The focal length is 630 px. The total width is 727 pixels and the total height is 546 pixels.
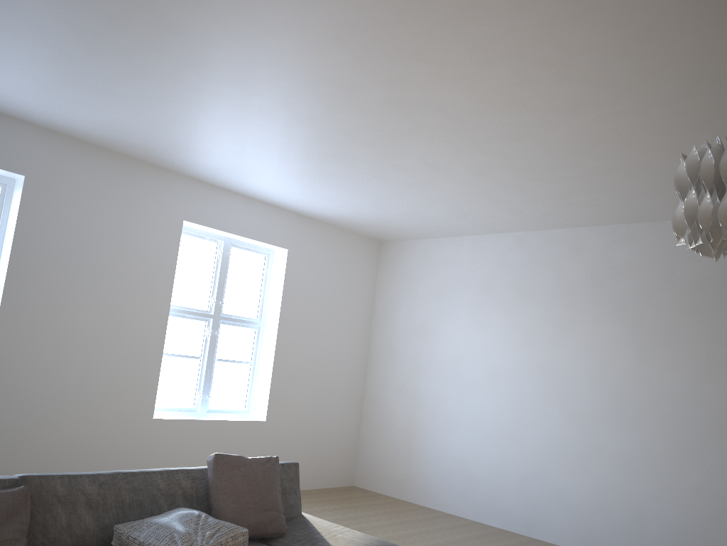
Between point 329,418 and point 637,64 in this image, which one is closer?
point 637,64

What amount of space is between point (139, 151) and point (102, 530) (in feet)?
10.5

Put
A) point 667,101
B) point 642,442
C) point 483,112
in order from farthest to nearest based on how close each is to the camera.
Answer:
1. point 642,442
2. point 483,112
3. point 667,101

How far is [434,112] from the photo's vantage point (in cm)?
361

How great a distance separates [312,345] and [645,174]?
3670mm

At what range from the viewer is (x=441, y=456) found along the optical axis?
20.8 feet

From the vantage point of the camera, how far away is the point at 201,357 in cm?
590

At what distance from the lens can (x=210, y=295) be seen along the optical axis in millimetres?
5989

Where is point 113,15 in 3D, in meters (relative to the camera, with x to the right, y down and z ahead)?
(-1.17, -1.25, 2.94)

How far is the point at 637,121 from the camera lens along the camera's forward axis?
343 cm

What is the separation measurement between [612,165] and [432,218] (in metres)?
2.15

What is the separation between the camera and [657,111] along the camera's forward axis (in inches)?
130

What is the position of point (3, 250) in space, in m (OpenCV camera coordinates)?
(-2.63, -0.24, 4.60)

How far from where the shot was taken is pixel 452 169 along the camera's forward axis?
4.56 metres

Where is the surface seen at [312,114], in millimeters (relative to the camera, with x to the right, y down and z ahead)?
(-309, -1027, 3833)

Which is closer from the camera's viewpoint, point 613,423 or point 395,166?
point 395,166

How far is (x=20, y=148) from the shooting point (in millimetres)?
4551

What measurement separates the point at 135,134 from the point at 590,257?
3.93 meters

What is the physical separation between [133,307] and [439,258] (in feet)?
10.5

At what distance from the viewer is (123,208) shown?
511 cm

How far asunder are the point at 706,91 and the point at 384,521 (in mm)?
4182

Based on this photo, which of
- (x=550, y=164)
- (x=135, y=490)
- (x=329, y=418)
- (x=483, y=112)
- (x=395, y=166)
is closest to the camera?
(x=135, y=490)
